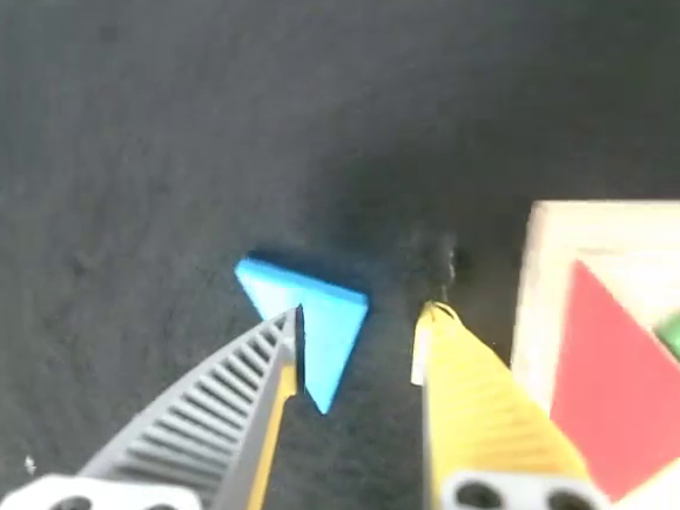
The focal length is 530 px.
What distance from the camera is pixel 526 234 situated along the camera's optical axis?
0.144m

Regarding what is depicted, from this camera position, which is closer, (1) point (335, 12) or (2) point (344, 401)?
(1) point (335, 12)

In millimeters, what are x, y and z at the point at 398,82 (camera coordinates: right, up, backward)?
(14, 42, -129)

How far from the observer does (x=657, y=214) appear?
0.135 m

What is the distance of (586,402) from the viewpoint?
0.147 meters

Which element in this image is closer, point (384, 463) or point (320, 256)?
point (320, 256)

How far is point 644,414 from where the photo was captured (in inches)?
5.76

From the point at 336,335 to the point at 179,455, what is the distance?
0.222ft

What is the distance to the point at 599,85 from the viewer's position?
126mm

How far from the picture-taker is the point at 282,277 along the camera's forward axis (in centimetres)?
14.2

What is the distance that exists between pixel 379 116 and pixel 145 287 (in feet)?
0.255

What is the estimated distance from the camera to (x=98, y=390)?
156mm

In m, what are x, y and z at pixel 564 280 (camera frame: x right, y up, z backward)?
(0.058, -0.006, -0.140)

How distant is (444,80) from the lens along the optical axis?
0.129 metres

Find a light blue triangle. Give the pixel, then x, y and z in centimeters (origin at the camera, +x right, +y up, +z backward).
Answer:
(325, 309), at (-0.4, -1.5, -14.2)

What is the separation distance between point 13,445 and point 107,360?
43 millimetres

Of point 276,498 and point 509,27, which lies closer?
point 509,27

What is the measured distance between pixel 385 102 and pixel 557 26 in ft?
0.137
